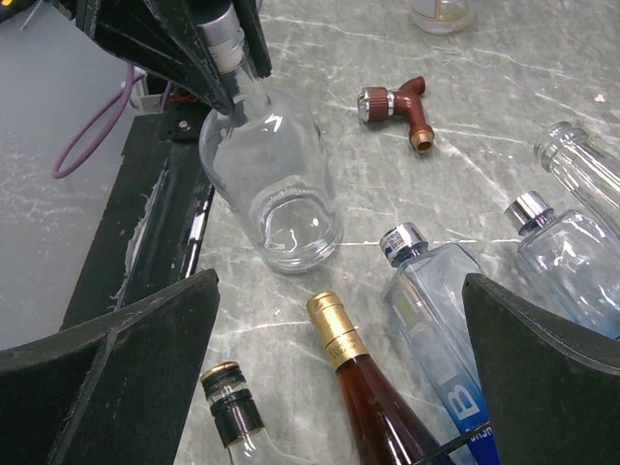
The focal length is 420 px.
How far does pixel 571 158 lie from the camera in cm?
24.0

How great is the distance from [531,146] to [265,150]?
0.300 metres

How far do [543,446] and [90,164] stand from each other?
0.564m

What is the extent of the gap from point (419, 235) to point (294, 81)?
1.030ft

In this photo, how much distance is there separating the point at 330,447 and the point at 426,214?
22.7cm

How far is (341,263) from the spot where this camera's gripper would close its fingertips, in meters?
0.256

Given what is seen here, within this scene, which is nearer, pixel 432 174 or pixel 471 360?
pixel 471 360

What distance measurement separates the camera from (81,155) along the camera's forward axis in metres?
0.546

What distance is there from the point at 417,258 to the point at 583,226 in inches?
4.99

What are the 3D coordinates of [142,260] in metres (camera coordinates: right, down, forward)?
(-0.169, 0.028, 0.450)

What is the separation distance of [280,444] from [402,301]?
0.151 metres

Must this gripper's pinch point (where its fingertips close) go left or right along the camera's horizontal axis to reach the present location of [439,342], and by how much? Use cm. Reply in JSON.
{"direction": "right", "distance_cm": 7.7}

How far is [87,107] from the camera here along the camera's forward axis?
0.592m

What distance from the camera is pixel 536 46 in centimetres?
49.8

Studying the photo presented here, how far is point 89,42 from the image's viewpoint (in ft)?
2.205

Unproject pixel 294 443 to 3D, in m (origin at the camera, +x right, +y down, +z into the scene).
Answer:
(-0.012, 0.166, 0.334)

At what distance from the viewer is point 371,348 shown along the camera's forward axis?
14.09 inches

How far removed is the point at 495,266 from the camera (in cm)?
37.0

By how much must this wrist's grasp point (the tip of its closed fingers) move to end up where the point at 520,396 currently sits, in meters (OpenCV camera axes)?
(0.039, 0.020, -0.056)

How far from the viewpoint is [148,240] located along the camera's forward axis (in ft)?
1.513

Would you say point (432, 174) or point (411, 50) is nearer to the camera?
point (432, 174)

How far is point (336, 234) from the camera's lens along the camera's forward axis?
398mm

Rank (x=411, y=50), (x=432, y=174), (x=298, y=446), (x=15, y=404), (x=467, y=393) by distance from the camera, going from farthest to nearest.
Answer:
(x=411, y=50)
(x=432, y=174)
(x=298, y=446)
(x=467, y=393)
(x=15, y=404)

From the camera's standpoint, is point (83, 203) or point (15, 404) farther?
point (83, 203)

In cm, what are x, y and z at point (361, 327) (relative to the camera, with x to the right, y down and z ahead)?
(4.6, 8.4, 36.9)

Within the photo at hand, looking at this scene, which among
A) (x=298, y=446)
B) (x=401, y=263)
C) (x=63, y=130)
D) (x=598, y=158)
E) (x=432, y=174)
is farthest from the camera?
(x=63, y=130)

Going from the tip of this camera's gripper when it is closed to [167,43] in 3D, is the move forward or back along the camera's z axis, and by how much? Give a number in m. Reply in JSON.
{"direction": "forward", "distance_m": 0.086}
